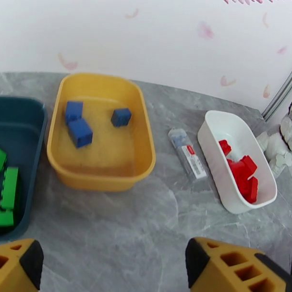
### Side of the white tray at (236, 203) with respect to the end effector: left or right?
Right.

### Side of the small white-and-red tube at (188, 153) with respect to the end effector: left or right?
Right.

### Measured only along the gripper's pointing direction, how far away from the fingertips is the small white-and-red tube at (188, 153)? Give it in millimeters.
286 millimeters.

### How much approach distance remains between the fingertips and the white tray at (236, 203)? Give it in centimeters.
18 centimeters.

